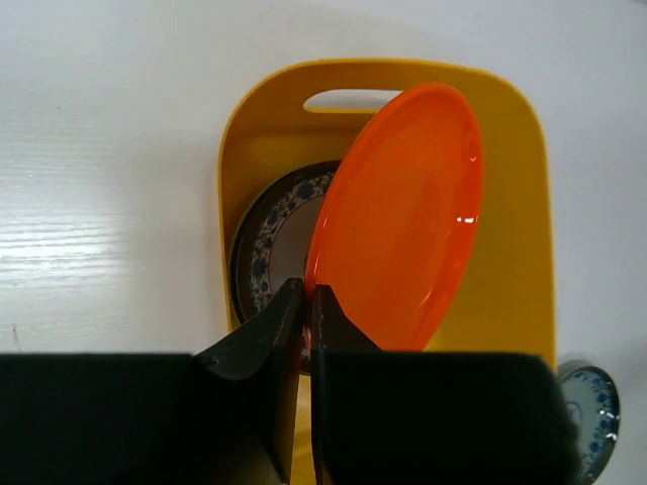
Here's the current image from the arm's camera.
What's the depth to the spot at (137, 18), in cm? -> 25.1 cm or so.
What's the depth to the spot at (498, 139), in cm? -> 26.5 cm or so.
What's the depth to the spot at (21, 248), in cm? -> 23.4 cm or so.
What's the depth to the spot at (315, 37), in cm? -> 30.1 cm or so.
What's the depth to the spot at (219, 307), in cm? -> 28.5 cm or so.
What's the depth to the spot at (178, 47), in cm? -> 26.2 cm or so.
